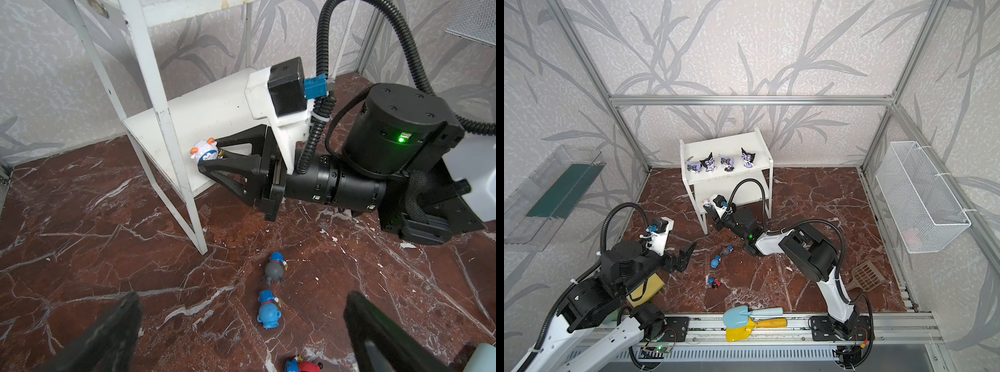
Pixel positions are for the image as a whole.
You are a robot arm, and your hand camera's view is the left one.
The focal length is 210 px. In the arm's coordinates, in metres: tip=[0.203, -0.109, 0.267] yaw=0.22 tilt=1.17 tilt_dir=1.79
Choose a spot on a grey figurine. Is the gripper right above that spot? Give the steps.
Grey figurine: at (275, 270)
Going straight down, the gripper lands at: (240, 353)
Gap right in the image ≈ 0.058 m
Gap up in the image ≈ 0.099 m
Image right, in the arm's axes = (cos(yaw), sin(yaw)) = (cos(0.22), sin(0.22)) = (0.976, 0.218)
Image up, in the arm's axes = (-sin(yaw), cos(yaw)) = (-0.218, 0.976)
Move = gap right · image right + gap up · image up = 0.058 · (0.976, 0.218) + 0.099 · (-0.218, 0.976) = (0.035, 0.109) m
Target = tip + move = (0.203, -0.109) + (0.035, 0.109) = (0.238, 0.000) m
Length of the move = √(0.035² + 0.109²) = 0.114 m
Lined up (within 0.02 m)? 0.114 ≥ 0.02, so no
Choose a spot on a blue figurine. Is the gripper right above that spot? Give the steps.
Blue figurine: at (268, 311)
Going straight down, the gripper lands at: (240, 353)
Gap right in the image ≈ 0.041 m
Gap up in the image ≈ 0.044 m
Image right, in the arm's axes = (cos(yaw), sin(yaw)) = (cos(0.22), sin(0.22)) = (0.976, 0.218)
Image up, in the arm's axes = (-sin(yaw), cos(yaw)) = (-0.218, 0.976)
Move = gap right · image right + gap up · image up = 0.041 · (0.976, 0.218) + 0.044 · (-0.218, 0.976) = (0.030, 0.052) m
Target = tip + move = (0.203, -0.109) + (0.030, 0.052) = (0.233, -0.057) m
Length of the move = √(0.030² + 0.052²) = 0.060 m
Lined up (within 0.02 m)? 0.060 ≥ 0.02, so no
